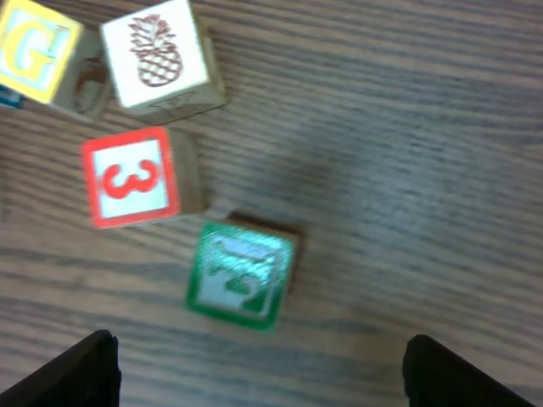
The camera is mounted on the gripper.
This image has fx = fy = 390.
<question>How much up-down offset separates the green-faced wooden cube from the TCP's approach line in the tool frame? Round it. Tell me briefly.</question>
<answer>Approximately 1 cm up.</answer>
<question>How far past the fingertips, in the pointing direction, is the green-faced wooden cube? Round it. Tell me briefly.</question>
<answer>Approximately 3 cm.</answer>
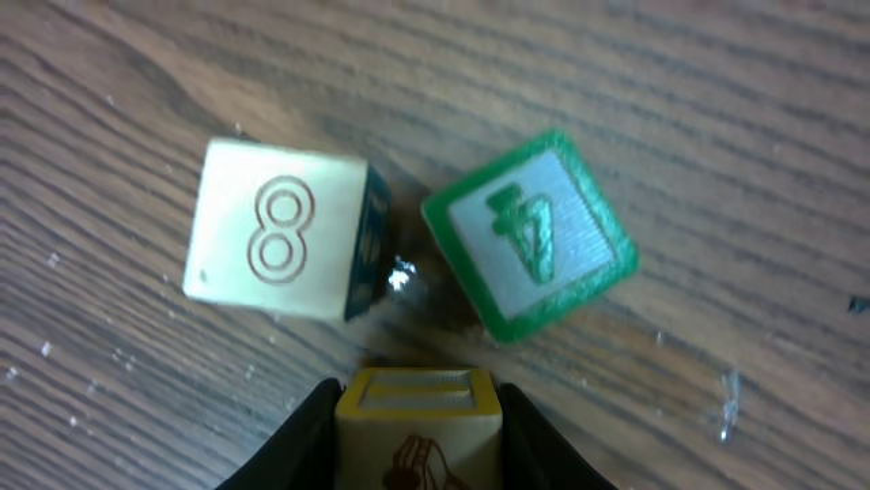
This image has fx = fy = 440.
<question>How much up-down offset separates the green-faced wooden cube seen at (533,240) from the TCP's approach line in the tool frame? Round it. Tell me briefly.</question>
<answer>Approximately 4 cm up.</answer>
